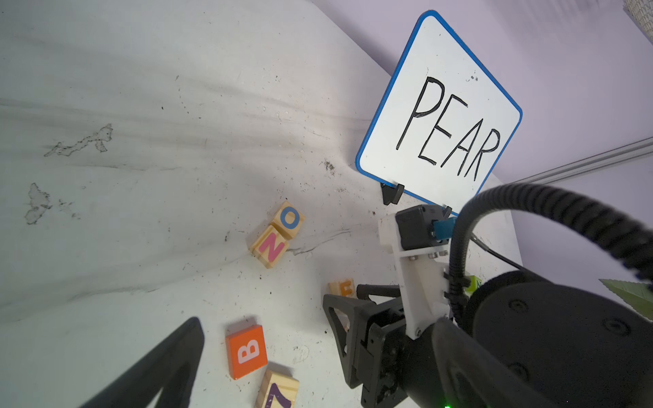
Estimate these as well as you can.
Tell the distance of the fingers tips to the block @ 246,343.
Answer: 13.4 centimeters
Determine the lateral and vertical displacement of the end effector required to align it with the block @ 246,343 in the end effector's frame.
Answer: 6.4 centimeters left; 10.1 centimeters down
